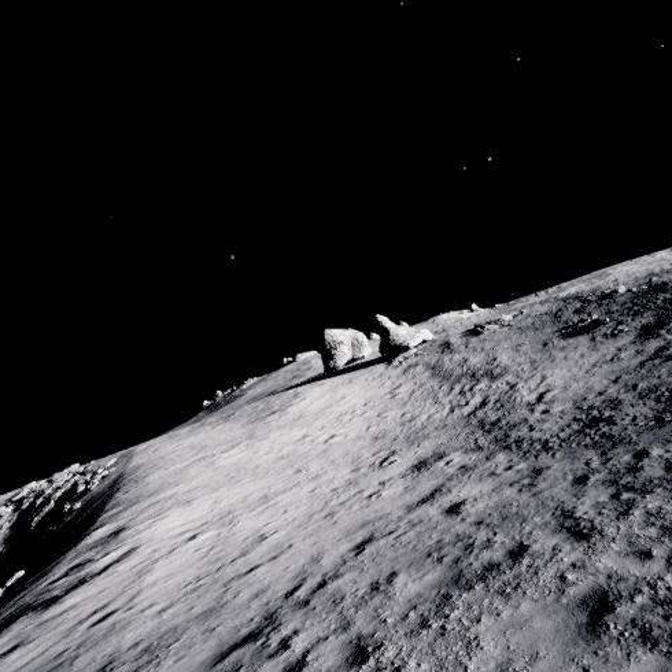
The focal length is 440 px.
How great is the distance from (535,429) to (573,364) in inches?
512

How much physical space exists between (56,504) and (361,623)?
49.6 meters

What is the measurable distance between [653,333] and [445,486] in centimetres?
2165

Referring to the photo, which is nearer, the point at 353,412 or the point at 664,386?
the point at 664,386

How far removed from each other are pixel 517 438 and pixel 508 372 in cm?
1729

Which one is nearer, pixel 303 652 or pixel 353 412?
pixel 303 652

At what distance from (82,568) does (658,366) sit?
86.9 feet

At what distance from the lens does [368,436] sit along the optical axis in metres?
30.9

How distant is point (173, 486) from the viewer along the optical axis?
95.8ft

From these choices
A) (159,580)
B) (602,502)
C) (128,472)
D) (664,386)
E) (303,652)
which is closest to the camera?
(303,652)

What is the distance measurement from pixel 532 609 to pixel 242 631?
17.6 feet

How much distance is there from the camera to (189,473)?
31.7 meters

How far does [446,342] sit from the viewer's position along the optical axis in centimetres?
5328

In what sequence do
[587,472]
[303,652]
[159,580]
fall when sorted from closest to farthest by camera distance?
[303,652] → [587,472] → [159,580]

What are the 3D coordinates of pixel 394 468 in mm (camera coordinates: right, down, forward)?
(2737, 6237, 21003)

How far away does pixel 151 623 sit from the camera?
34.5ft

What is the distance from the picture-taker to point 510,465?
14.6 m

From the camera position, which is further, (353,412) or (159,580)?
(353,412)

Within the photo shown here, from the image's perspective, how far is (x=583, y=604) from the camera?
18.3 feet

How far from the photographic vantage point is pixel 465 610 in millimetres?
6396

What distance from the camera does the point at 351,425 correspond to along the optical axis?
3524cm

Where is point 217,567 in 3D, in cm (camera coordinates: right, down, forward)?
(-350, 683, 1331)

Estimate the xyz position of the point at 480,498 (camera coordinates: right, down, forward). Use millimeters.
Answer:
(3859, 4343, 11966)
